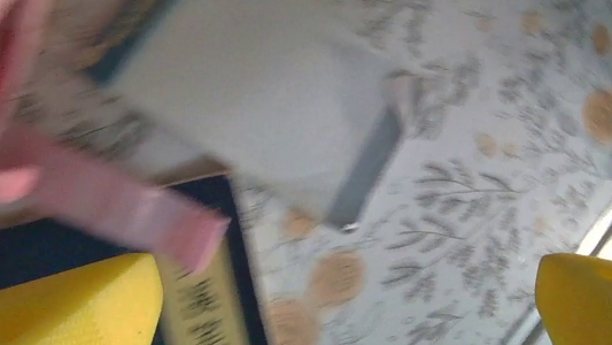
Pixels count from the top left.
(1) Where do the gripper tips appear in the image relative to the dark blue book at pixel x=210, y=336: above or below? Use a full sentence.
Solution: In the image, the gripper tips are above the dark blue book at pixel x=210, y=336.
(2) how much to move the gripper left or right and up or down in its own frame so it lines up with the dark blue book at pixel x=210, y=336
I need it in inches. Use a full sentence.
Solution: It's 2.6 inches to the left and 4.2 inches down in the gripper's frame.
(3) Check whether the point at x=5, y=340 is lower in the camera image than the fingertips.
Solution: Yes.
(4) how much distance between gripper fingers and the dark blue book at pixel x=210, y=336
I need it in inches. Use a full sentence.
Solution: The distance from the fingertips to the dark blue book at pixel x=210, y=336 is 5.6 inches.
